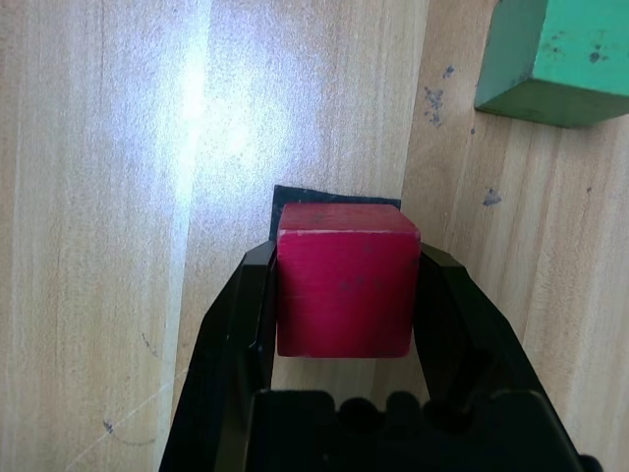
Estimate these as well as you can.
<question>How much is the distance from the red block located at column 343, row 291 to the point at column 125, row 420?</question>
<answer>0.104 meters</answer>
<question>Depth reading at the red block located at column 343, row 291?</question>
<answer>0.103 meters</answer>
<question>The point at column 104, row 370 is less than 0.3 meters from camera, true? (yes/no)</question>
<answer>Yes</answer>
